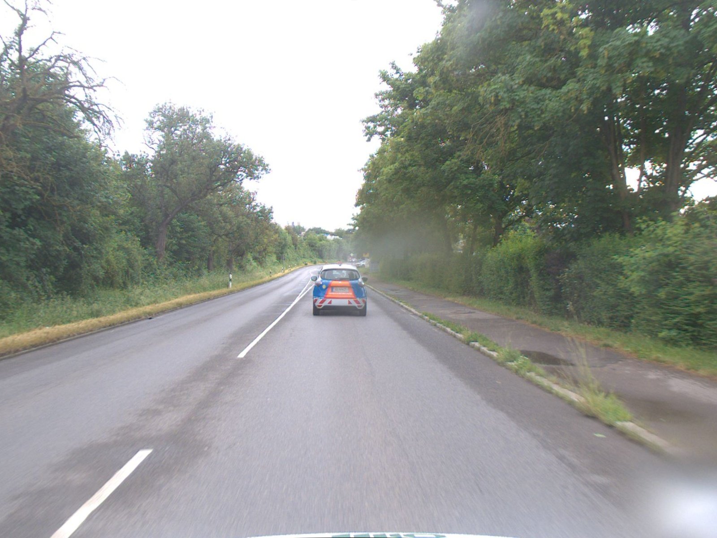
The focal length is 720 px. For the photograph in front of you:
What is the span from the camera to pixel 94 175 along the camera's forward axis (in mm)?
23723

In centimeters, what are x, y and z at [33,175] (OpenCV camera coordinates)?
(-965, -266, 2138)

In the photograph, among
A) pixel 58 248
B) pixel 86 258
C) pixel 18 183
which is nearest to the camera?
pixel 18 183

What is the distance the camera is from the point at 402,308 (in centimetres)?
2637

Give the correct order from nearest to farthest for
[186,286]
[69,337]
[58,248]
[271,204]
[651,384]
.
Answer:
[651,384] < [69,337] < [58,248] < [186,286] < [271,204]

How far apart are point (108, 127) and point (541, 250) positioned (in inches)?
534

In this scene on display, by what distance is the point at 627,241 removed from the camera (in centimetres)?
1592

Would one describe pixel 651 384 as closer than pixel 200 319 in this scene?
Yes

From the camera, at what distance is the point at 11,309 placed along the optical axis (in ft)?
67.4

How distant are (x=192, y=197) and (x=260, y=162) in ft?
14.2

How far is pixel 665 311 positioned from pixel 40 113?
63.0 feet

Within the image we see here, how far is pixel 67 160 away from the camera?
23.7m

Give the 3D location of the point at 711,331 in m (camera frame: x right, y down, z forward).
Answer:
(5.98, 1.01, 12.31)

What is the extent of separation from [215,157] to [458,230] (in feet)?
49.2

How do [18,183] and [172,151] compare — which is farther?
[172,151]

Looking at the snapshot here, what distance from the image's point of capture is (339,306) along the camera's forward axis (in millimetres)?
21856

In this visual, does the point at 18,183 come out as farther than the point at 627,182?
Yes

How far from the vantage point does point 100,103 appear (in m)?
21.5

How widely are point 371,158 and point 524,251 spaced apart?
3813 centimetres

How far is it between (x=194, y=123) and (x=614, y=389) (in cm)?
3741

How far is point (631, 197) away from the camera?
55.9 ft

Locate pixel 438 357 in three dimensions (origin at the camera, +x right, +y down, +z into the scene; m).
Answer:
(1.34, 1.44, 12.29)

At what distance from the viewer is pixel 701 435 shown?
6479mm
